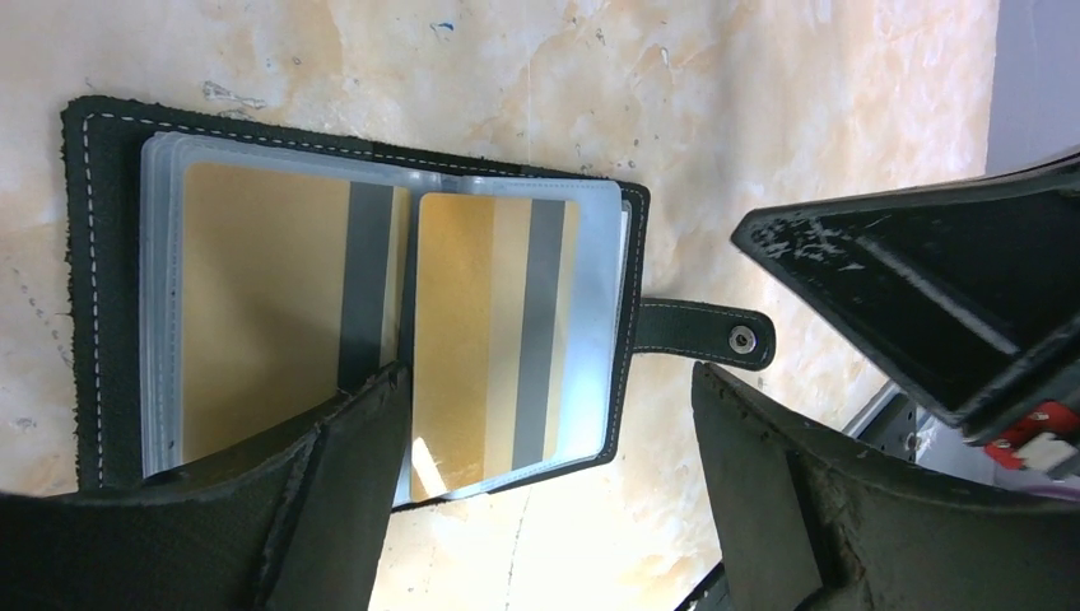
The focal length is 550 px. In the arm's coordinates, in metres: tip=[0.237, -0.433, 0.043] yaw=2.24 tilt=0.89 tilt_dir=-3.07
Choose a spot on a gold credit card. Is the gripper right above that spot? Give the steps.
Gold credit card: pixel (497, 242)
Spot straight below the gripper: (511, 360)
Error right in the picture ≈ -0.006 m
Error up in the picture ≈ 0.036 m
Picture right, in the arm's axes = (cos(yaw), sin(yaw)) = (cos(2.24), sin(2.24)) = (-0.620, 0.784)
Picture up, in the arm's axes = (-sin(yaw), cos(yaw)) = (-0.784, -0.620)
Move = error right × picture right + error up × picture up = -0.006 × (-0.620, 0.784) + 0.036 × (-0.784, -0.620) = (-0.025, -0.027) m
Goal = tip + move = (0.237, -0.433) + (-0.025, -0.027) = (0.212, -0.460) m
Length of the move = √((-0.025)² + (-0.027)²) = 0.037 m
Lined up (within 0.02 m)? 0.037 ≥ 0.02, so no
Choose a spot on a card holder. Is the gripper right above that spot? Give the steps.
Card holder: pixel (110, 126)
Spot straight below the gripper: (511, 360)
Error right in the picture ≈ -0.090 m
Error up in the picture ≈ 0.059 m
Picture right, in the arm's axes = (cos(yaw), sin(yaw)) = (cos(2.24), sin(2.24)) = (-0.620, 0.784)
Picture up, in the arm's axes = (-sin(yaw), cos(yaw)) = (-0.784, -0.620)
Move = error right × picture right + error up × picture up = -0.090 × (-0.620, 0.784) + 0.059 × (-0.784, -0.620) = (0.010, -0.107) m
Goal = tip + move = (0.237, -0.433) + (0.010, -0.107) = (0.247, -0.540) m
Length of the move = √(0.010² + (-0.107)²) = 0.107 m
Lined up (within 0.02 m)? 0.107 ≥ 0.02, so no
